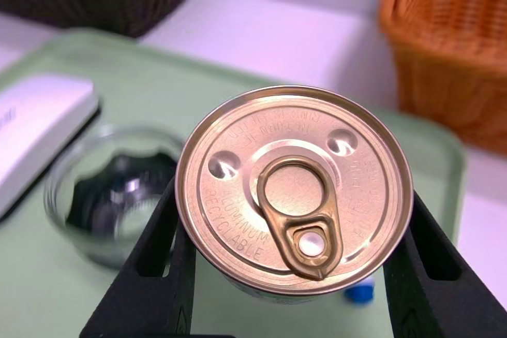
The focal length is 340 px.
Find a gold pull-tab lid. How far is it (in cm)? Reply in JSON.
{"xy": [306, 234], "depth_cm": 8.9}
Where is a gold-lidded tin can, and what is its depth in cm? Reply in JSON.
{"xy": [294, 181], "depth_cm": 9.6}
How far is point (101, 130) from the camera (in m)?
0.264
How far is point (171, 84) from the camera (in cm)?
29.9
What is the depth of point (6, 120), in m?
0.226
